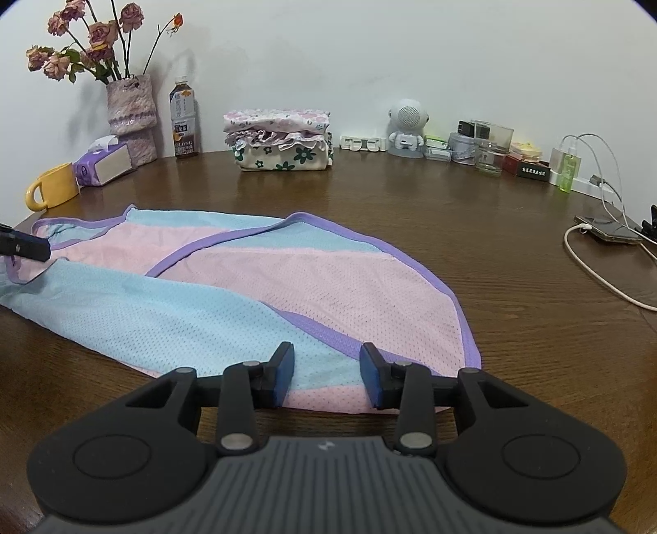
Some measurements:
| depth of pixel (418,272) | 238 mm. |
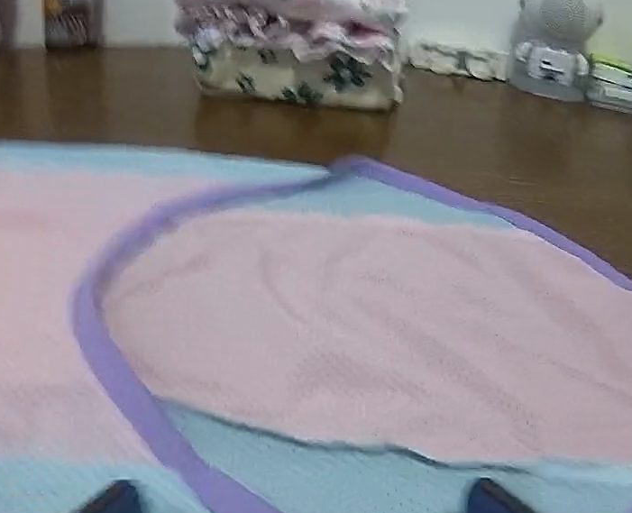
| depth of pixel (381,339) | 244 mm. |
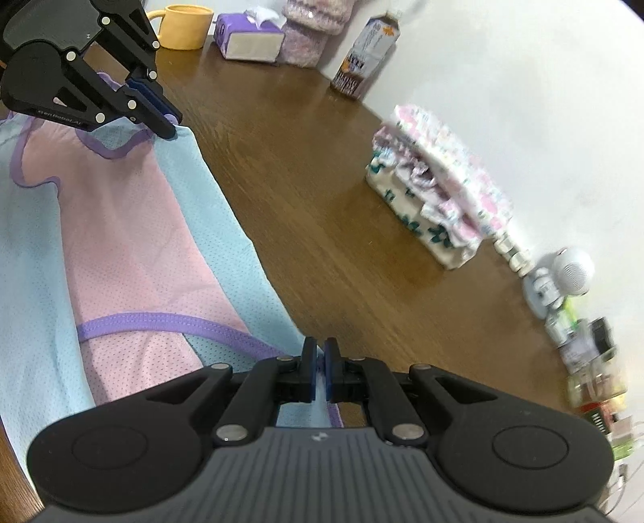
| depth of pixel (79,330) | 139 mm. |
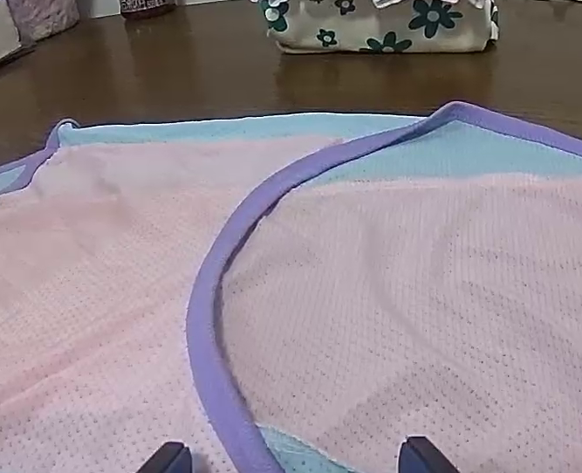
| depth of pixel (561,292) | 214 mm. |
